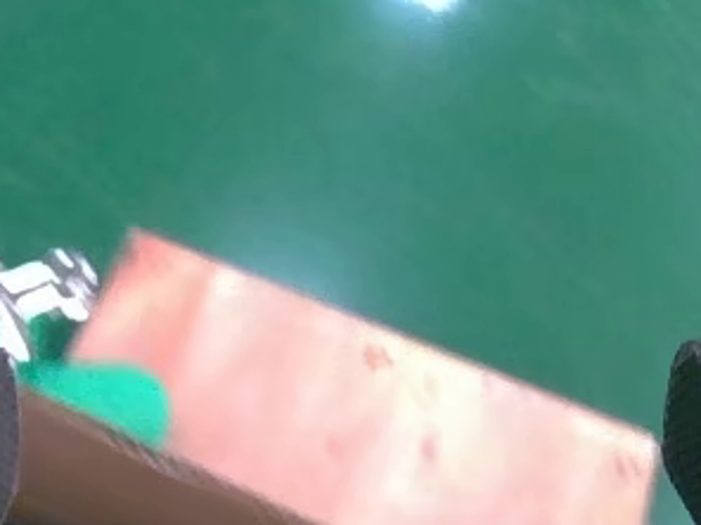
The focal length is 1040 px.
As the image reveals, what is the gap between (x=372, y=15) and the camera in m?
0.662

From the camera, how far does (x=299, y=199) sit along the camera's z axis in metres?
0.600

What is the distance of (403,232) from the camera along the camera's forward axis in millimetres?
605

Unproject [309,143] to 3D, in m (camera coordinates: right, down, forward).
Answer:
(-0.026, -0.070, 0.616)

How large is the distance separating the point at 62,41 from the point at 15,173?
0.303ft

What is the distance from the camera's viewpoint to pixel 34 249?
55.4cm

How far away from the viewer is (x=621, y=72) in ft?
2.244

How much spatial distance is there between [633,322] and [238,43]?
288 millimetres

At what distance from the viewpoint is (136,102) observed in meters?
0.603

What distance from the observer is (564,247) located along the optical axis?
2.045 ft

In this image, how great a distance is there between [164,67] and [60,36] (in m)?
0.064

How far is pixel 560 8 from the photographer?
69.5 cm

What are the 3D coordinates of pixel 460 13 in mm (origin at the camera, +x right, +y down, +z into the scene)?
(69, -159, 677)

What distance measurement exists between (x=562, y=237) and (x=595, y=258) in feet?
0.076
